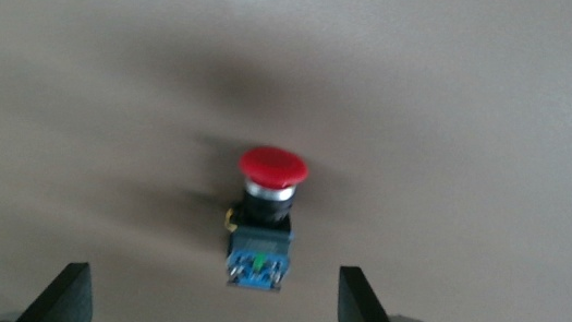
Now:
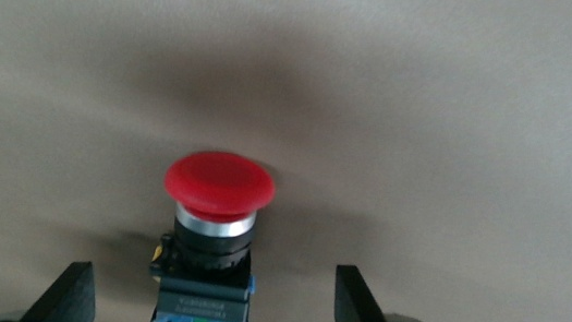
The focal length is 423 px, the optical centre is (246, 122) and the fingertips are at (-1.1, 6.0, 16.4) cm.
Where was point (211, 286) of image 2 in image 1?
[268, 232]
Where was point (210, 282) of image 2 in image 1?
[268, 229]
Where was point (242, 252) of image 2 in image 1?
[287, 210]
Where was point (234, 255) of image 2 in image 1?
[282, 212]
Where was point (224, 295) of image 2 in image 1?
[276, 238]
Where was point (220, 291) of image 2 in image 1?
[273, 235]
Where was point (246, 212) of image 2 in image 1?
[290, 184]
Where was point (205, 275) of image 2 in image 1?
[264, 225]
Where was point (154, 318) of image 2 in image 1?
[229, 253]
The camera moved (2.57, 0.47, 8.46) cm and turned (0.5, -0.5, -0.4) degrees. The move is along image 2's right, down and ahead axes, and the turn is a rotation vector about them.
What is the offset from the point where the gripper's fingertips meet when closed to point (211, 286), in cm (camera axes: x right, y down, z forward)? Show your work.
Same point in image 1: (268, 232)
Lens distortion: small
Corrected for the turn = (268, 232) rotated by (-0.5, 0.5, 0.4) degrees = (271, 236)
Parallax in x = 271 - 211 = 60 px
Pixels from centre = 271 - 246 = 25 px
Depth = (focal length * move right - pixels from centre * move ahead) / parallax = (423 * 2.57 - 25 * 8.46) / 60 = (1087.11 - 211.5) / 60 = 875.61 / 60 = 14.6 cm
Right of the camera = (x - centre x) * depth / focal length = (211 - 246) * 14.6 / 423 = -1.2 cm
Down from the camera = (y - centre y) * depth / focal length = (286 - 122) * 14.6 / 423 = 5.7 cm
Offset = (right, down, depth) - fingertips = (-1.2, 5.7, 14.6) - (-1.1, 6.0, 16.4) = (-0.1, -0.3, -1.8) cm
Would the fingertips close on that exact spot? yes
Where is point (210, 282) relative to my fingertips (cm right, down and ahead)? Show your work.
Same point in image 1: (268, 229)
Lens distortion: small
Corrected for the turn = (268, 229) rotated by (-0.5, 0.5, 0.4) degrees = (271, 233)
Parallax in x = 271 - 210 = 61 px
Pixels from centre = 271 - 246 = 25 px
Depth = (focal length * move right - pixels from centre * move ahead) / parallax = (423 * 2.57 - 25 * 8.46) / 61 = (1087.11 - 211.5) / 61 = 875.61 / 61 = 14.4 cm
Right of the camera = (x - centre x) * depth / focal length = (210 - 246) * 14.4 / 423 = -1.2 cm
Down from the camera = (y - centre y) * depth / focal length = (282 - 122) * 14.4 / 423 = 5.4 cm
Offset = (right, down, depth) - fingertips = (-1.2, 5.4, 14.4) - (-1.1, 6.0, 16.4) = (-0.1, -0.6, -2.0) cm
Would the fingertips close on that exact spot? yes
